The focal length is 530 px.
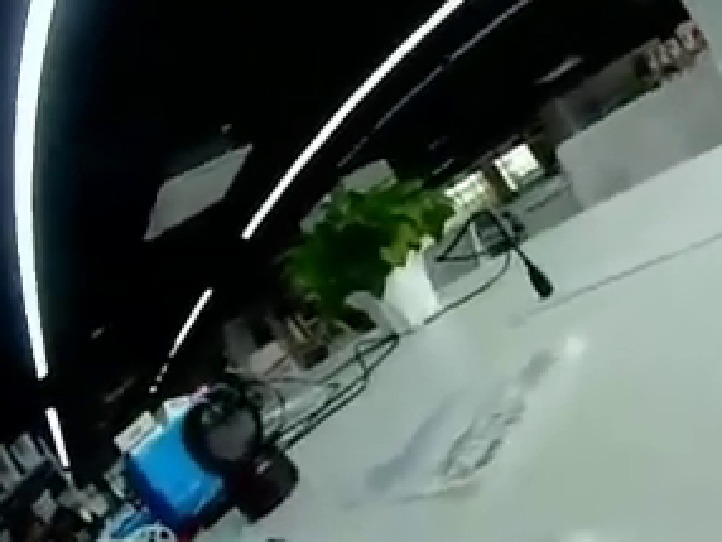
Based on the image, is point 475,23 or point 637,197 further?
point 475,23

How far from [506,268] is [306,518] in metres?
0.67

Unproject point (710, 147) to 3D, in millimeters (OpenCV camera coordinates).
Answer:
(653, -280, 874)

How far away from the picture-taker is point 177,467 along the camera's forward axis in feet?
2.65

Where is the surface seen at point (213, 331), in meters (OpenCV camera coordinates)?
(-1.747, 0.623, 6.093)

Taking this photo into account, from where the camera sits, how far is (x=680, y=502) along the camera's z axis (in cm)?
13.8

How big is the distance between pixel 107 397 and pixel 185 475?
594.8 centimetres

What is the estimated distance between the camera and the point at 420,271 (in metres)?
1.10

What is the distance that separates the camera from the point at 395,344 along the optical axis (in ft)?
3.33

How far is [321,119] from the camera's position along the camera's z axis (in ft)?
15.82

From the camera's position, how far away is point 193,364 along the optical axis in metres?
6.10

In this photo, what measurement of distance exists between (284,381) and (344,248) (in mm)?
715

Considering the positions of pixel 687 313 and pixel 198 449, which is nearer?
pixel 687 313

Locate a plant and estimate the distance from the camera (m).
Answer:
(364,248), 1.004 m

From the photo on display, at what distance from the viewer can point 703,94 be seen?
2.874 ft

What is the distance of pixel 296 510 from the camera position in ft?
1.49

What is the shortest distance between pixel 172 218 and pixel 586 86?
158.97 inches

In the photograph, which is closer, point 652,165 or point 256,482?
point 256,482
